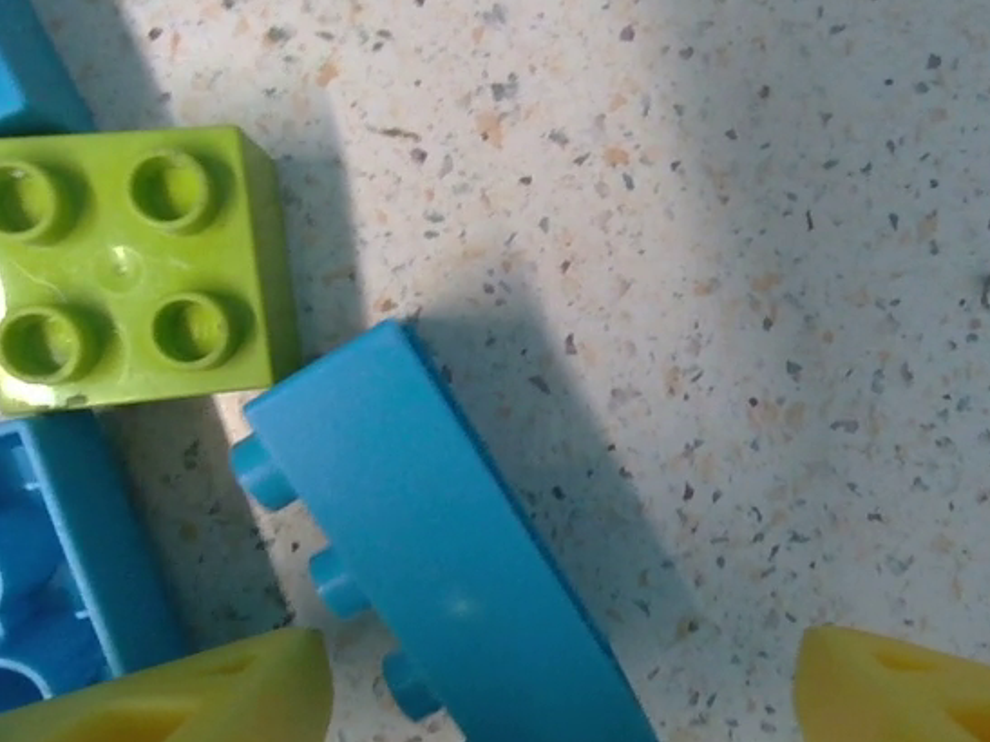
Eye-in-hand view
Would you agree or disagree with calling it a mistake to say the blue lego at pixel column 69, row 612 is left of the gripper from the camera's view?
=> Disagree
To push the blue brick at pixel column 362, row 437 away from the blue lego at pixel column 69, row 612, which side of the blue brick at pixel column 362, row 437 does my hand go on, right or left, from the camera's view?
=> Left
